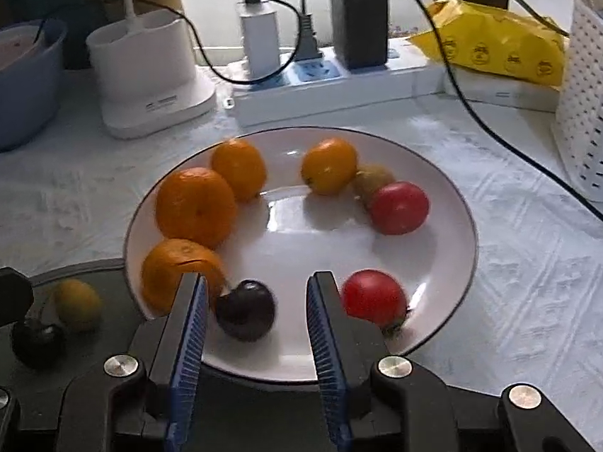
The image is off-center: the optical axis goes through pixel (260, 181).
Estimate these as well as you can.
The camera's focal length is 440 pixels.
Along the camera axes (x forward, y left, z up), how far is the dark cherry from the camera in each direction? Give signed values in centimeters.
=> (17.9, 0.4, -5.8)
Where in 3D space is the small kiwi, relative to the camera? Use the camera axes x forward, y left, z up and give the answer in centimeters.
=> (24.2, -6.6, -0.5)
